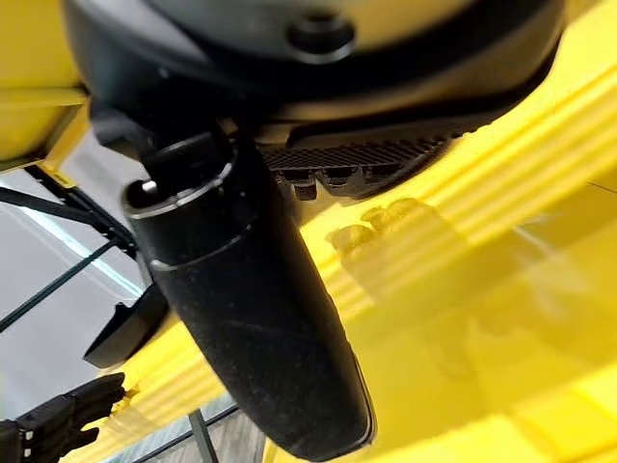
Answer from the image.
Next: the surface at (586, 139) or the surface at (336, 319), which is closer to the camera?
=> The surface at (336, 319)
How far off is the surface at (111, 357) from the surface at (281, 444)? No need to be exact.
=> ~47 centimetres
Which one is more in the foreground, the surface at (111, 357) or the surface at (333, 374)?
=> The surface at (333, 374)
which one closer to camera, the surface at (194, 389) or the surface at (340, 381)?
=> The surface at (340, 381)
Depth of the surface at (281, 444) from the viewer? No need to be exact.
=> ~8 centimetres
